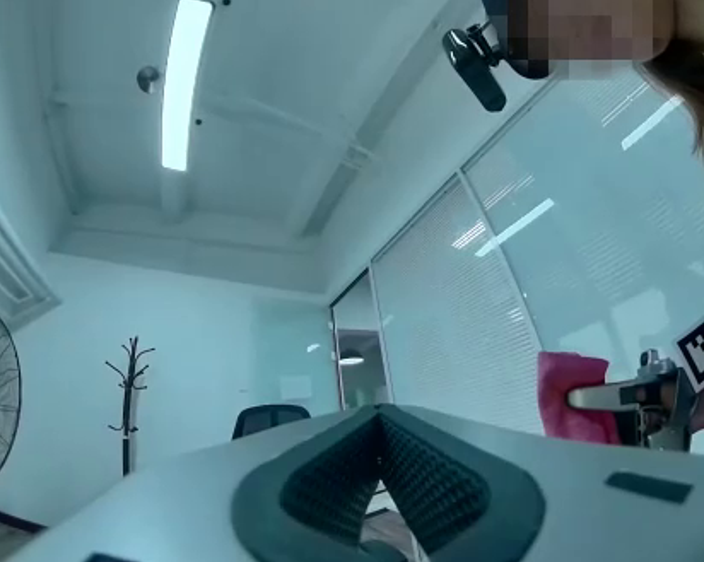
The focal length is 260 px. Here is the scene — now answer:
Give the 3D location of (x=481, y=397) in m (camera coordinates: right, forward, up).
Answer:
(0.635, 1.138, -0.588)

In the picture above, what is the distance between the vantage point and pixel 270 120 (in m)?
2.019

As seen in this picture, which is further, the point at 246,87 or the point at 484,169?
the point at 246,87

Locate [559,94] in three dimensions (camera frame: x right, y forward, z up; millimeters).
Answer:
(1010, 864, 923)

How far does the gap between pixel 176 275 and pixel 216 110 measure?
1.572 meters

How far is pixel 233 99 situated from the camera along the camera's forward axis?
1.788 metres

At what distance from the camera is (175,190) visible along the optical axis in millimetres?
2235

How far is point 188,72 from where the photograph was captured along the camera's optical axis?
1117 millimetres

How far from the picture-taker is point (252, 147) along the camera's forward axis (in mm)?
2249

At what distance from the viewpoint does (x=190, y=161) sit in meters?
2.227

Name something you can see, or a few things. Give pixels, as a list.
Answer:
- chair [272,421]

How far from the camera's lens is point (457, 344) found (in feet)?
4.358

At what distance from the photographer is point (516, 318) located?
1039mm

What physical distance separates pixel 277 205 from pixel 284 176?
0.455 m

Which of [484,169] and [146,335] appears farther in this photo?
[146,335]

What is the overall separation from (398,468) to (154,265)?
2.979 m

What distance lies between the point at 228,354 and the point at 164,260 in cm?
119.7

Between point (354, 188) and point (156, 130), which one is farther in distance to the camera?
point (354, 188)
